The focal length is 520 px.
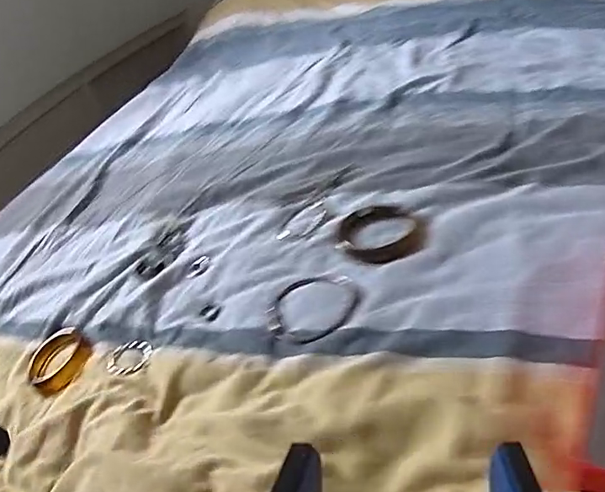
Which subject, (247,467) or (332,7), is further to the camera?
(332,7)

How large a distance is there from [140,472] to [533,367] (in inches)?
10.08

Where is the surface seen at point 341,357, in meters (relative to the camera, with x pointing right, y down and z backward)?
(0.025, 0.074, -0.341)

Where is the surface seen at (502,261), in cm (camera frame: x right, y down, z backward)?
(14.9, 1.0, -36.7)

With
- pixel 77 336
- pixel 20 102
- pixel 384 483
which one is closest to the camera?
pixel 384 483

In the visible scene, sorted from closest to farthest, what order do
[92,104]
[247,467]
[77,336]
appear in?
1. [247,467]
2. [77,336]
3. [92,104]

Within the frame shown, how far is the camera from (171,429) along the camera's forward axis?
0.337 metres

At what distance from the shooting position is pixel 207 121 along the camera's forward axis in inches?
33.73

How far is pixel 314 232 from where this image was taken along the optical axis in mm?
474

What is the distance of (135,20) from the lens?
193.4 centimetres

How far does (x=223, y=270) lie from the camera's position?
47.5cm

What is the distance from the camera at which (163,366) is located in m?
0.397

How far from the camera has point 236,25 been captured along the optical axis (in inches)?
56.43

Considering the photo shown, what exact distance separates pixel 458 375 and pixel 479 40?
0.732 metres

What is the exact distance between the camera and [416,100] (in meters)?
0.664

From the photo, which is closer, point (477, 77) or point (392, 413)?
point (392, 413)

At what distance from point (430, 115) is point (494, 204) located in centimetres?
22.5

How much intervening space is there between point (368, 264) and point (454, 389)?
0.149 m

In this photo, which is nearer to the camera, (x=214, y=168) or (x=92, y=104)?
(x=214, y=168)

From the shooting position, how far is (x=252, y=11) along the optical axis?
146.4cm

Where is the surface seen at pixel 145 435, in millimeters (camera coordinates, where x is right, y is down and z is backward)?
(-113, 125, -331)

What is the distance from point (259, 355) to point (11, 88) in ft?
5.175

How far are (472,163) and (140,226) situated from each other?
0.387m
